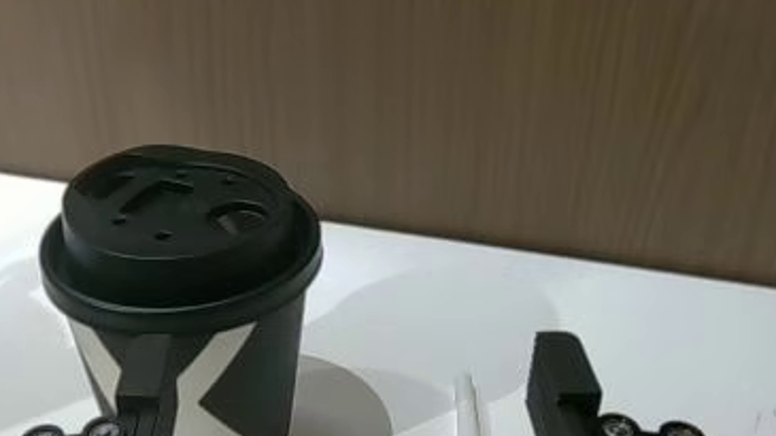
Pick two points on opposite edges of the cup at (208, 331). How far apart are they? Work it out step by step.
Real size: about 8.1 cm
Edges: (54, 302), (298, 348)
Apparent size = sqrt((298 - 54)^2 + (348 - 302)^2) = 248 px
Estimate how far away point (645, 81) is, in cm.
36.7
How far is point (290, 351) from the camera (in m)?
0.285
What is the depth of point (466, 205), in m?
0.426
